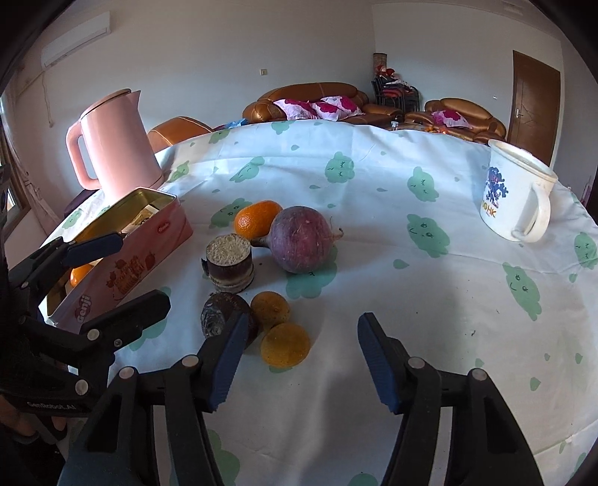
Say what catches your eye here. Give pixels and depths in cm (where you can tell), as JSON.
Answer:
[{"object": "pink tin", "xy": [150, 239], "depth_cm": 19.6}, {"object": "short brown cut cylinder", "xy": [230, 267], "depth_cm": 15.6}, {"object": "purple round fruit", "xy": [301, 239], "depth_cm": 15.5}, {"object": "dark brown fruit", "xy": [221, 312], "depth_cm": 12.5}, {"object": "white printed mug", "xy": [516, 197]}, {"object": "pink kettle", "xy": [116, 145]}]

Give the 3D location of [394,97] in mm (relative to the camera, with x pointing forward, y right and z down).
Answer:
(2792, 1483, -2571)

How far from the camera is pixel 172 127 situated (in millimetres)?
1098

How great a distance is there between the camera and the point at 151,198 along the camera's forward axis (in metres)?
0.276

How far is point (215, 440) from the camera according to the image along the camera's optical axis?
0.094m

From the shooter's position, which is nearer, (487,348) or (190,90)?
(487,348)

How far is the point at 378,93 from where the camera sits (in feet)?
9.917

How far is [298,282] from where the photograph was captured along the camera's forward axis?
0.581 feet

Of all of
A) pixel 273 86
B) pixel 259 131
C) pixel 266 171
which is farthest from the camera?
pixel 273 86

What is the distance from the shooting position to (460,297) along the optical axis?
0.479 feet

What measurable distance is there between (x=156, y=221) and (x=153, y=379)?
7.19 inches

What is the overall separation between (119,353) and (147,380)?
0.414ft

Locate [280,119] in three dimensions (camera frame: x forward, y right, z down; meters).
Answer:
(2.091, -0.224, -1.454)

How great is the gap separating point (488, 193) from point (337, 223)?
0.188 metres

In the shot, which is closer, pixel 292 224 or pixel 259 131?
pixel 292 224

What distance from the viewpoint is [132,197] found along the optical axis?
0.274 m

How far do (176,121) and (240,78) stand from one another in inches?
59.31

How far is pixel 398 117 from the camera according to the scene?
265.9 cm
